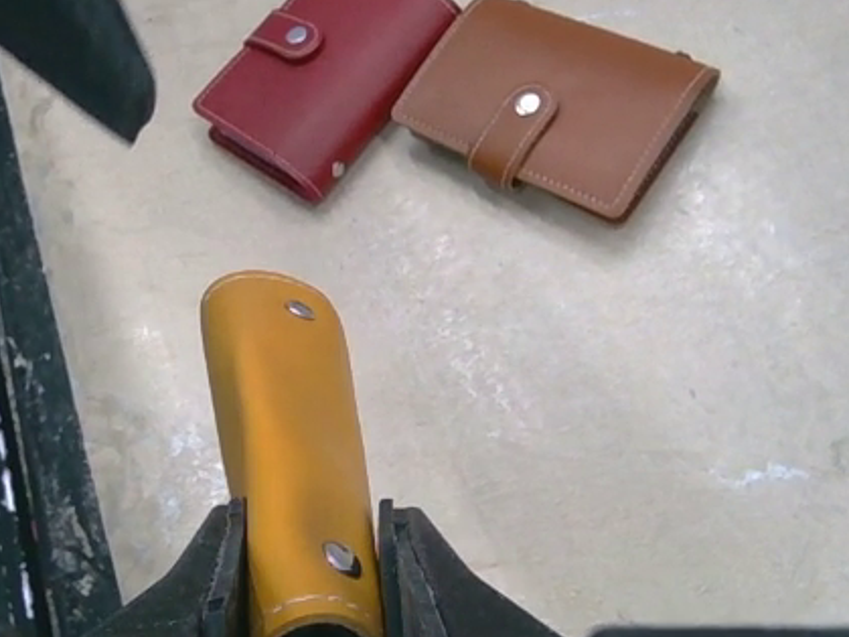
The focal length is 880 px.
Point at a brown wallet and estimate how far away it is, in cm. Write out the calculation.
Location: (558, 102)
Opposite edges: (428, 61), (675, 148)
Span in the image = √((675 − 428)² + (148 − 61)²) = 262 px
Real span ≈ 10.5 cm
Depth = focal length × real span ÷ span in the image = 880 × 10.5 ÷ 262 = 35.3 cm
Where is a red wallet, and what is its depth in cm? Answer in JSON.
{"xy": [327, 72], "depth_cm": 37.8}
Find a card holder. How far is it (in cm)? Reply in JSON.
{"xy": [284, 420], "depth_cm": 14.5}
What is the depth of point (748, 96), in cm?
34.1
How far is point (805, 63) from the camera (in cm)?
34.0
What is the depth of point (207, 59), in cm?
43.3
